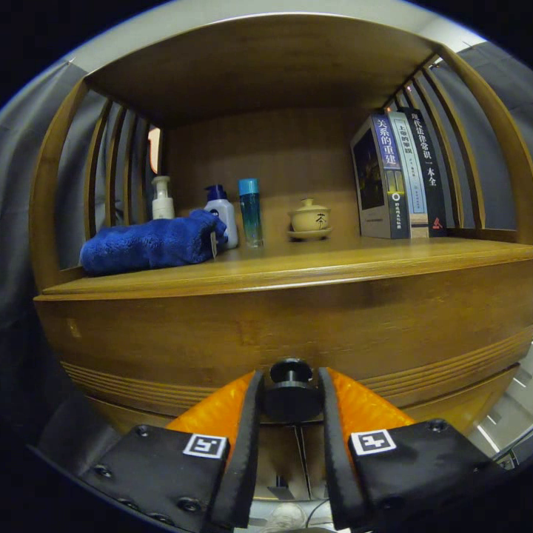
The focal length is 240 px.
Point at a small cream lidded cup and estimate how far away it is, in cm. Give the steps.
Pixel: (309, 218)
Edge pixels: (290, 219), (329, 219)
Apparent size = 329 - 290 = 39 px
Physical size ~ 7.1 cm
Depth = focal length * physical size / apparent size = 240 * 7.1 / 39 = 43.7 cm
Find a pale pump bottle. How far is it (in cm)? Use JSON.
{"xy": [163, 199], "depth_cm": 41.7}
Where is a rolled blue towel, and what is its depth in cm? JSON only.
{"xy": [146, 244], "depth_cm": 22.9}
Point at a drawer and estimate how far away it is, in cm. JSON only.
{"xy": [224, 340], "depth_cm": 16.3}
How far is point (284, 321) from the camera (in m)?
0.16
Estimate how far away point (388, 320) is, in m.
0.16
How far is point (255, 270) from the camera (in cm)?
17.1
